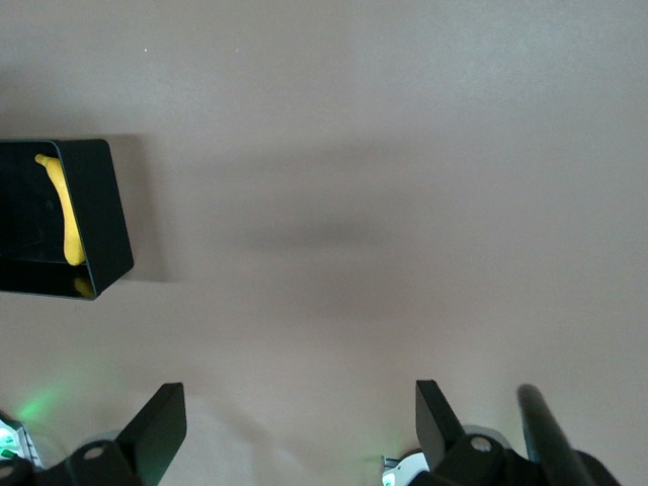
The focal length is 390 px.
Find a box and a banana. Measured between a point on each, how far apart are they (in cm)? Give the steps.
Box: at (34, 267), depth ≈ 70.2 cm
Banana: at (73, 248), depth ≈ 63.0 cm
Difference in the image plane ≈ 12.3 cm
Depth difference = 70.2 - 63.0 = 7.2 cm
Total distance = sqrt(difference in the image plane^2 + depth difference^2) = sqrt(12.3^2 + 7.2^2) = 14.3 cm
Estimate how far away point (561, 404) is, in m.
0.59
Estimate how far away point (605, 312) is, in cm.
52.5
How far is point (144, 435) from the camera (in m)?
0.12
